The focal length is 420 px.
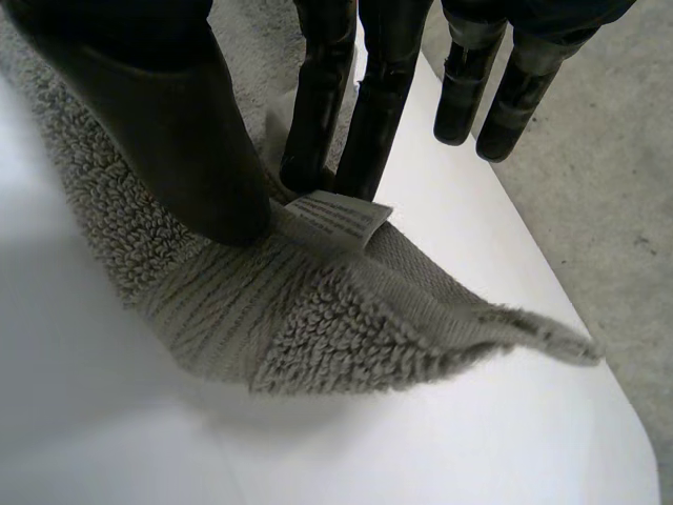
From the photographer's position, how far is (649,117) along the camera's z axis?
1.575ft

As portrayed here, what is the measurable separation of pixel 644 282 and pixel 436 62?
40.6 cm

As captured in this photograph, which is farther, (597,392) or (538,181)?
(538,181)

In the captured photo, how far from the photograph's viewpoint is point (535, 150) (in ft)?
1.821

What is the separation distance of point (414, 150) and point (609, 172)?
0.899 ft

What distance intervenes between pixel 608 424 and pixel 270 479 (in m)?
0.435

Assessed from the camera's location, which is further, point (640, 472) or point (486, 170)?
point (486, 170)

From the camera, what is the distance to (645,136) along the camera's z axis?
0.485m

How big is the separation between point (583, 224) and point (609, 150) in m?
0.095

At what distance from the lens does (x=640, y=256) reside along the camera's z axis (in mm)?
504

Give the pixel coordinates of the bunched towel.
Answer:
(315,326)

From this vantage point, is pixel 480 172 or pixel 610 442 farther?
pixel 480 172

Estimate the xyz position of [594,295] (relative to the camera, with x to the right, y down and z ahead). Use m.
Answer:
(0.344, 0.060, 0.540)

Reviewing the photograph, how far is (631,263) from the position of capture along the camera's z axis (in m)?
0.511

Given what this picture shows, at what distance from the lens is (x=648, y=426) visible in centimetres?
52.4

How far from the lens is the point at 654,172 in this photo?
0.485 meters

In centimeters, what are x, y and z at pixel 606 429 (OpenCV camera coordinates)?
(27.7, 18.3, 41.6)

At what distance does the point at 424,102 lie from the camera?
51.3 centimetres
